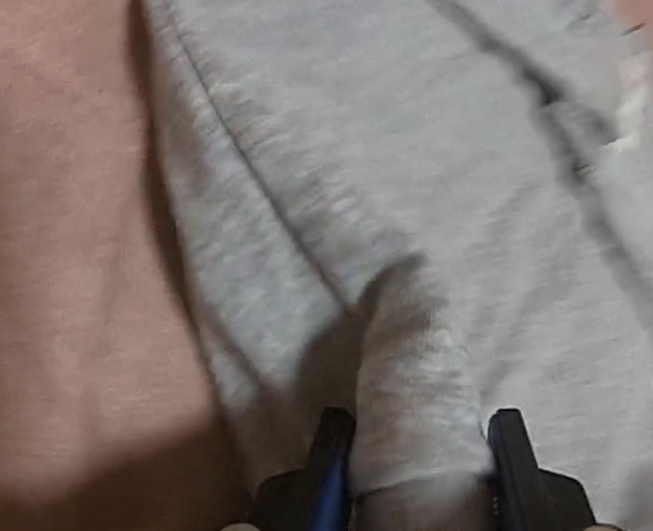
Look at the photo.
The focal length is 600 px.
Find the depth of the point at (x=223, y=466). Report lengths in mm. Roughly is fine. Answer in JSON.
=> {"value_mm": 129}
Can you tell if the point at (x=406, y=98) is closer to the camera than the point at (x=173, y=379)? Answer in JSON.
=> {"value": false}
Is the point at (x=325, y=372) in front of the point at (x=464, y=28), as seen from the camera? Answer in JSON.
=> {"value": true}
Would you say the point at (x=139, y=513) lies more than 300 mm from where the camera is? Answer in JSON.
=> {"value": false}
